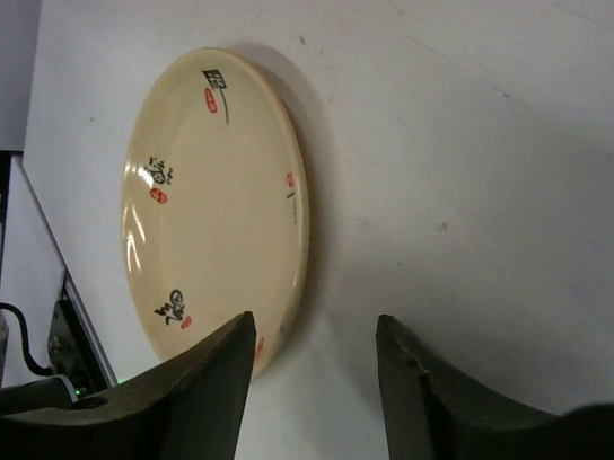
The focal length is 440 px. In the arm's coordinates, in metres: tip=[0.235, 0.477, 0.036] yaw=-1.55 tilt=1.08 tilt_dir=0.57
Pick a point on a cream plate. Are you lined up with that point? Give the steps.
Cream plate: at (216, 202)
Spot straight below the gripper: (349, 321)
Error right in the picture ≈ -0.078 m
Error up in the picture ≈ 0.050 m
Picture right, in the arm's axes = (cos(yaw), sin(yaw)) = (cos(-1.55), sin(-1.55)) = (0.021, -1.000)
Picture up, in the arm's axes = (-sin(yaw), cos(yaw)) = (1.000, 0.021)
Move = error right · picture right + error up · picture up = -0.078 · (0.021, -1.000) + 0.050 · (1.000, 0.021) = (0.048, 0.079) m
New position = tip + move = (0.235, 0.477) + (0.048, 0.079) = (0.283, 0.556) m
Distance to move = √(0.048² + 0.079²) = 0.092 m
Lined up (within 0.02 m)? 0.092 ≥ 0.02, so no
